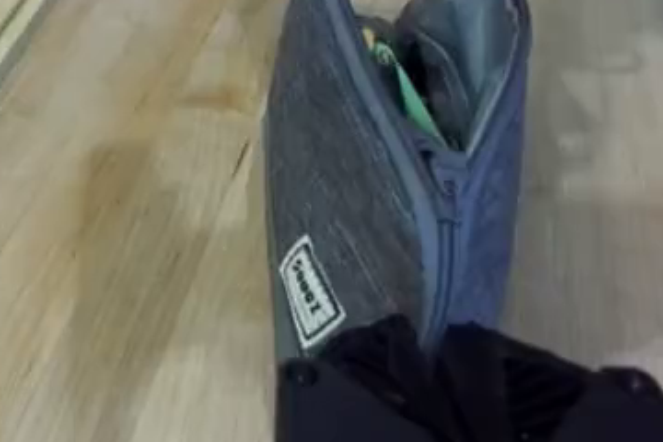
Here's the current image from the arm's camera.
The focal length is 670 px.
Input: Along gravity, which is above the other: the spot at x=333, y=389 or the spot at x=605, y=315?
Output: The spot at x=333, y=389.
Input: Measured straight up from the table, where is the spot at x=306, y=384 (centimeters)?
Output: 14.2 centimeters.
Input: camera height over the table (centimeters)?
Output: 23.8 centimeters.
